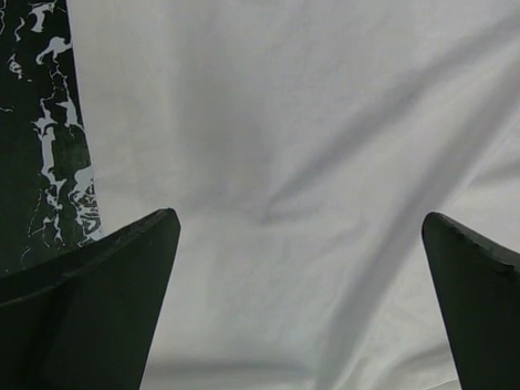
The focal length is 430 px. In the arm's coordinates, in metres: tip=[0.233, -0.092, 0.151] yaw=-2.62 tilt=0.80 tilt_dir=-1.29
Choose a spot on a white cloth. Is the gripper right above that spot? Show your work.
White cloth: at (308, 90)
Where the gripper would land: (251, 175)
Gap right in the picture ≈ 0.037 m
Gap up in the picture ≈ 0.057 m
Picture right, in the arm's axes = (cos(yaw), sin(yaw)) = (cos(-2.62), sin(-2.62)) = (-0.867, -0.498)
Picture up, in the arm's axes = (-sin(yaw), cos(yaw)) = (0.498, -0.867)
Move = gap right × picture right + gap up × picture up = 0.037 × (-0.867, -0.498) + 0.057 × (0.498, -0.867) = (-0.004, -0.068) m
Goal = tip + move = (0.233, -0.092) + (-0.004, -0.068) = (0.229, -0.160) m
Distance to move = √((-0.004)² + (-0.068)²) = 0.068 m
Lined up (within 0.02 m)? 0.068 ≥ 0.02, so no
